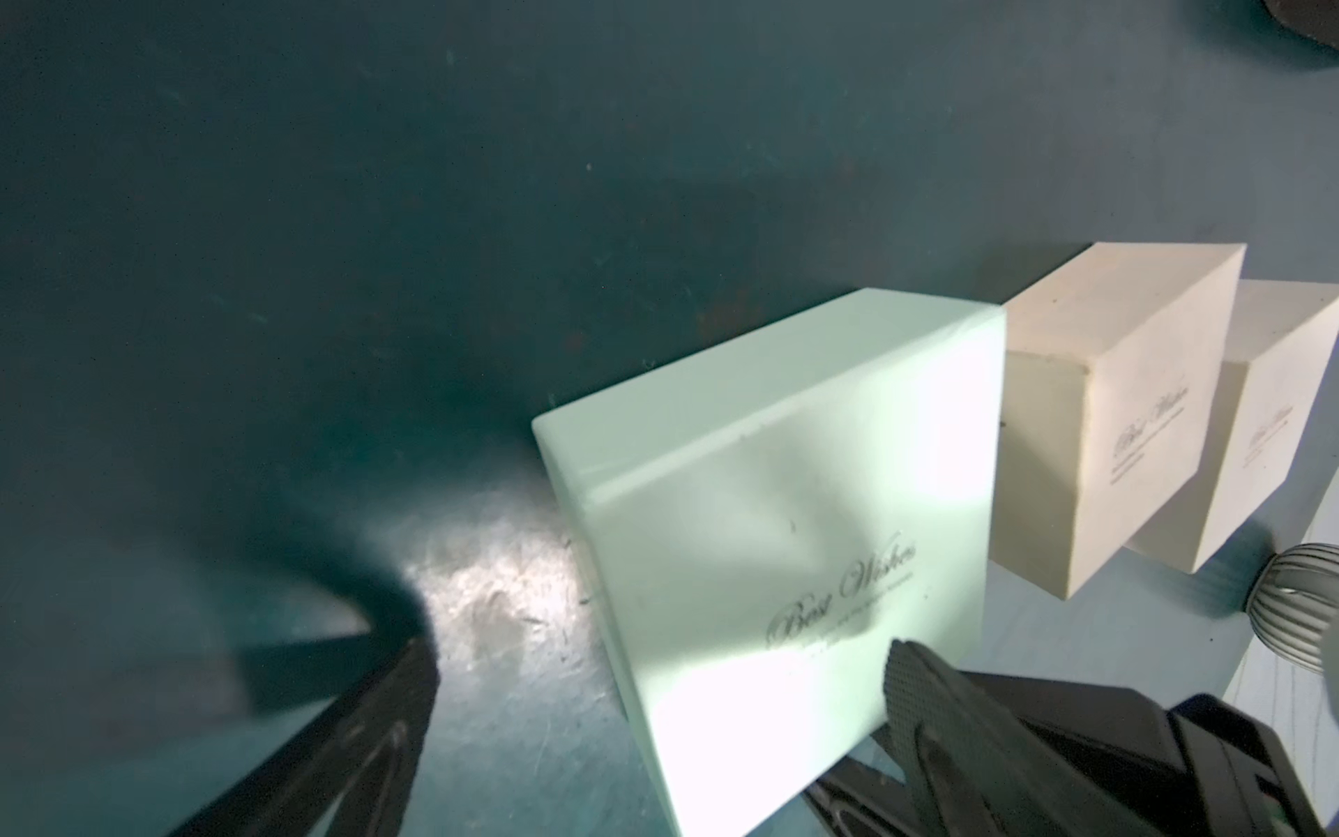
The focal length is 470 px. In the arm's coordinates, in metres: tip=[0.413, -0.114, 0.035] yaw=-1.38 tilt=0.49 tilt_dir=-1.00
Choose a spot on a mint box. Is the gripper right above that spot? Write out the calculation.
Mint box: pixel (784, 537)
Where the gripper would land: (665, 672)
Offset right in the image ≈ 0.016 m
Offset up in the image ≈ 0.032 m
Image right, in the arm's axes = (cos(yaw), sin(yaw)) = (cos(-1.38), sin(-1.38)) = (0.190, -0.982)
Image up, in the arm's axes = (-sin(yaw), cos(yaw)) = (0.982, 0.190)
Move = offset right * image right + offset up * image up = 0.016 * (0.190, -0.982) + 0.032 * (0.982, 0.190) = (0.034, -0.010) m
Goal = tip + move = (0.413, -0.114) + (0.034, -0.010) = (0.447, -0.124) m
Length of the move = sqrt(0.034^2 + (-0.010)^2) = 0.035 m
Lined up (within 0.02 m)? 0.035 >= 0.02, so no
